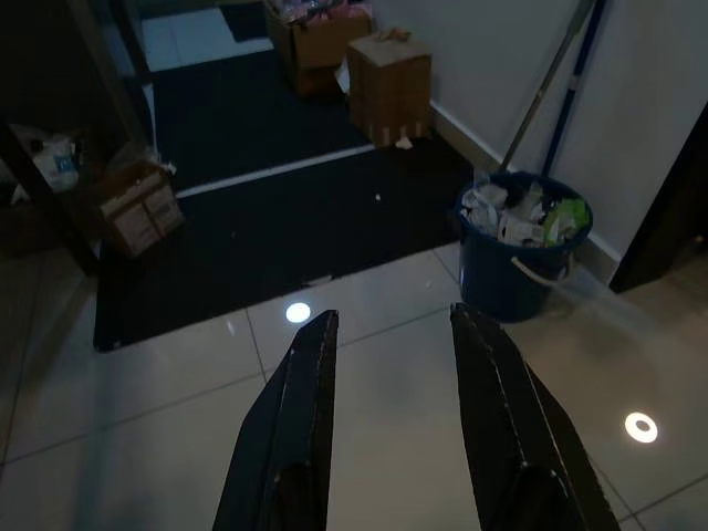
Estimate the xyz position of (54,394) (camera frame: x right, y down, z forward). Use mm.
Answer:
(-695, 289, 1041)

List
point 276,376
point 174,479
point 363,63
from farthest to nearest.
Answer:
1. point 363,63
2. point 174,479
3. point 276,376

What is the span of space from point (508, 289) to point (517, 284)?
0.95 inches

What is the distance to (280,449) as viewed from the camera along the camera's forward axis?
6.9 cm

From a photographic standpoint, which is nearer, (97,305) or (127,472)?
(127,472)

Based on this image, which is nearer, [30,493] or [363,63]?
[30,493]

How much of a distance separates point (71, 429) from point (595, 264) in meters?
1.30

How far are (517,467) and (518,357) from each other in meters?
0.03

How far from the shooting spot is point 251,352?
42.69 inches

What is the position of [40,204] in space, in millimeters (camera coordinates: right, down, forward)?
(-772, -150, 1103)

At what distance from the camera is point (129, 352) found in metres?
1.10

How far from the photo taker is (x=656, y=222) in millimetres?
1031

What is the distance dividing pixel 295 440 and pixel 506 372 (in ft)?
0.13

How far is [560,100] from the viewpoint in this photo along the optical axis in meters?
1.15

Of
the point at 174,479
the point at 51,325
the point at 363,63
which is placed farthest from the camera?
the point at 363,63

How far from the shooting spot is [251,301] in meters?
1.19

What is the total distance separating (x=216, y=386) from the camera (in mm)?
1029

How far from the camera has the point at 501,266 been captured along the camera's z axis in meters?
1.01

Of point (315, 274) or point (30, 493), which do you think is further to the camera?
point (315, 274)

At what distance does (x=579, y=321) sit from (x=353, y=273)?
0.57 m

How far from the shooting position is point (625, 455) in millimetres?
906

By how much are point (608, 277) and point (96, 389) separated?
1265 mm

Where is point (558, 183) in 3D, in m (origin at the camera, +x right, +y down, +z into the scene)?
(0.458, -0.195, 1.076)
